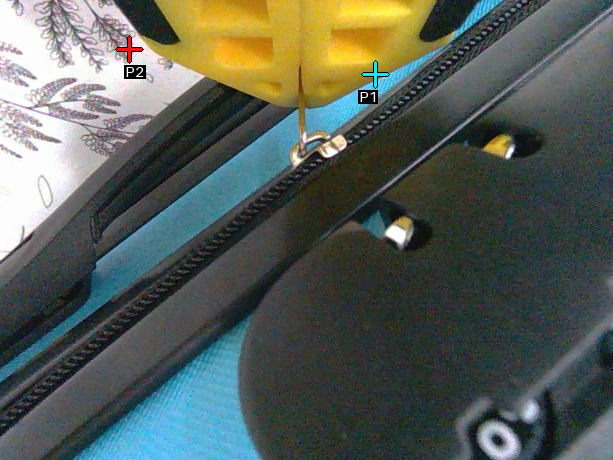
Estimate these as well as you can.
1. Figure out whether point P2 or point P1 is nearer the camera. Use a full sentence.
Of point P1 and point P2, the camera is closer to point P1.
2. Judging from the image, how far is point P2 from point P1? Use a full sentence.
The real-world distance between point P2 and point P1 is approximately 10.8cm.
